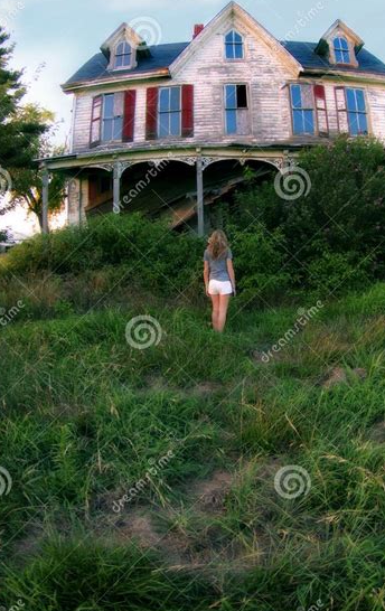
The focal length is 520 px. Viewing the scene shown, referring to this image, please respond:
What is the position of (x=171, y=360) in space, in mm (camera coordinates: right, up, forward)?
(-250, -676, 6524)

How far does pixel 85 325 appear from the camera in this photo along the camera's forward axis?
7.80 meters

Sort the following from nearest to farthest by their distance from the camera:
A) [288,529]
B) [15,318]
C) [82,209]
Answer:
1. [288,529]
2. [15,318]
3. [82,209]

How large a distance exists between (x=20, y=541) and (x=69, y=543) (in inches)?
19.0

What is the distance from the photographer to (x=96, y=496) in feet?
14.6

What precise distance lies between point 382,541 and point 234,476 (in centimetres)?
125

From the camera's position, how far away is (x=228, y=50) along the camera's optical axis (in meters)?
18.4

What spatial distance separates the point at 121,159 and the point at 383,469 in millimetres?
15022

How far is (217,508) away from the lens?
430 cm

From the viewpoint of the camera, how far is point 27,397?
565cm

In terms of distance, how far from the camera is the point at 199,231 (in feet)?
53.1

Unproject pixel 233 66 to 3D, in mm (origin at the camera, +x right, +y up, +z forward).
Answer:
(1470, 8629, 18288)

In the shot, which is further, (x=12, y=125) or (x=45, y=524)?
(x=12, y=125)

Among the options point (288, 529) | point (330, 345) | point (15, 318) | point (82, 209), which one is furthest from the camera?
point (82, 209)

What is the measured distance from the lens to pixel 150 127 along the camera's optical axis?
60.3 feet

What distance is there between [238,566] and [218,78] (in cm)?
1763

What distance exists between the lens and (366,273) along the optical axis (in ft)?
35.1

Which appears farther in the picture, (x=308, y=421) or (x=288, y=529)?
(x=308, y=421)

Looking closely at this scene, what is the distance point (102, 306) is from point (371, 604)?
6873mm

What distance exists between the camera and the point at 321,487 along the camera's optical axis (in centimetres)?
428

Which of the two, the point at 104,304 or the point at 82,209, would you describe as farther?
the point at 82,209

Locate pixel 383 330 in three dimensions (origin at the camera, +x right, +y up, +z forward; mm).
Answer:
(2694, -353, 7292)

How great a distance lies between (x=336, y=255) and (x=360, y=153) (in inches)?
122
